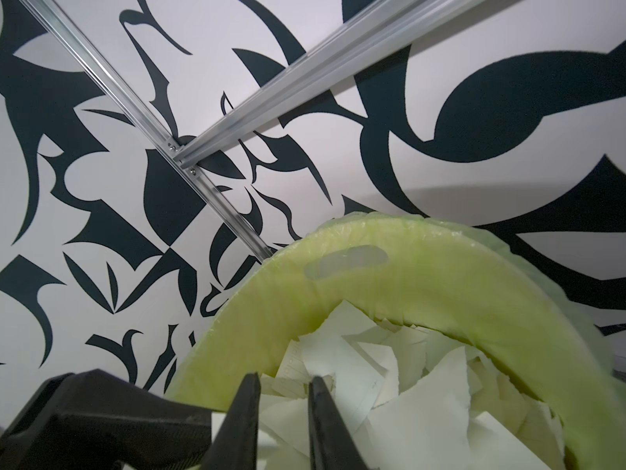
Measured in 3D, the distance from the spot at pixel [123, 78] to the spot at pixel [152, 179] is 17 centimetres.
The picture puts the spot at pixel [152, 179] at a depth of 52 centimetres.
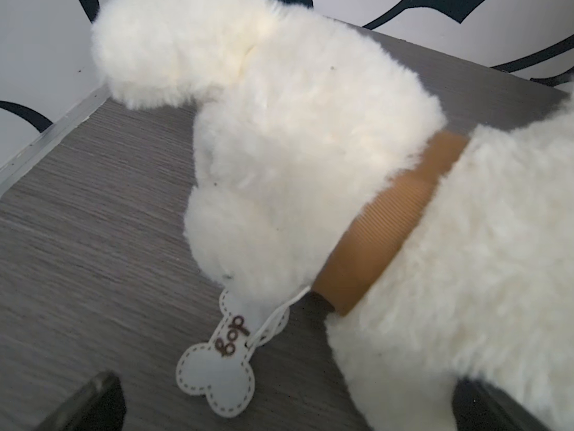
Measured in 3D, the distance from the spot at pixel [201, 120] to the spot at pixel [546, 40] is 42 centimetres.
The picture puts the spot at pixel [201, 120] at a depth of 11 centimetres.
